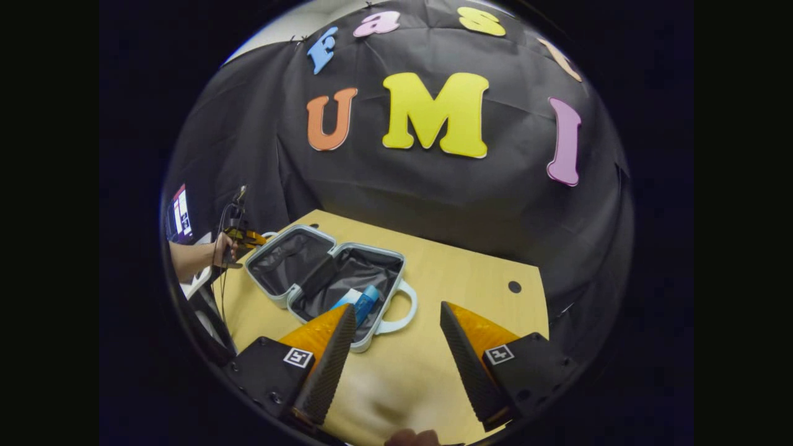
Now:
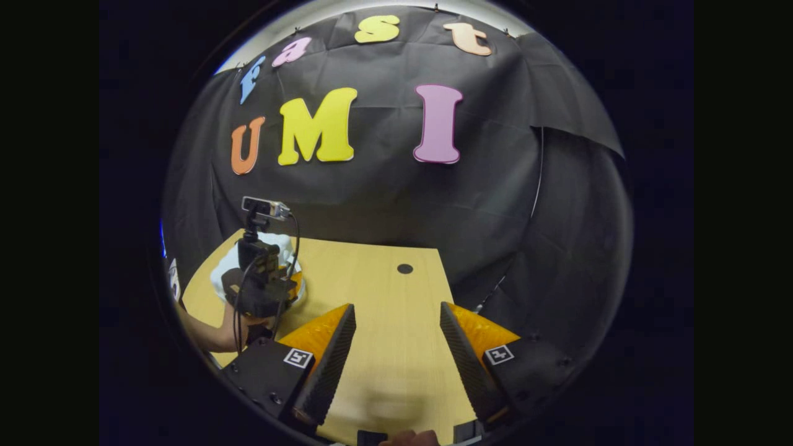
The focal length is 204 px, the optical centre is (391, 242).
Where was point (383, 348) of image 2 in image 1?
hidden
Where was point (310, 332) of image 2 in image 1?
on the gripper
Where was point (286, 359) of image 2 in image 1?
on the gripper
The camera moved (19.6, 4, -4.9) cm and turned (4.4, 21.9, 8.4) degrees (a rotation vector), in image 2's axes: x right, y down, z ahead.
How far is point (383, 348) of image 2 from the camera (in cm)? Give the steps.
Same point in image 1: hidden, so can't triangulate
Depth ~ 42.3 cm
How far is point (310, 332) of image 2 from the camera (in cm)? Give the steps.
Same point in image 1: it moves with the camera, so can't triangulate
Depth ~ 10.4 cm
